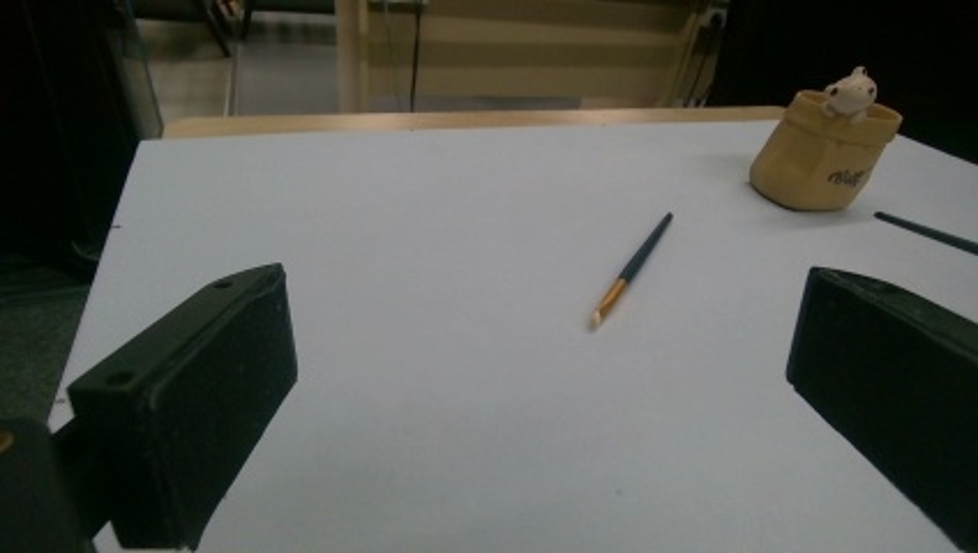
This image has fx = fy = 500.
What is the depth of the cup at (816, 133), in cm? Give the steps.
Real size ≈ 7.8 cm
Endpoints: (784, 114), (873, 168)
Apparent size = √((873 − 784)² + (168 − 114)²) = 104 px
Depth = focal length × real size ÷ apparent size = 500 × 7.8 ÷ 104 = 37.5 cm
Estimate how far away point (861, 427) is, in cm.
7.9
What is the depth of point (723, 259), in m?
0.324
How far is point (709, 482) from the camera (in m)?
0.189
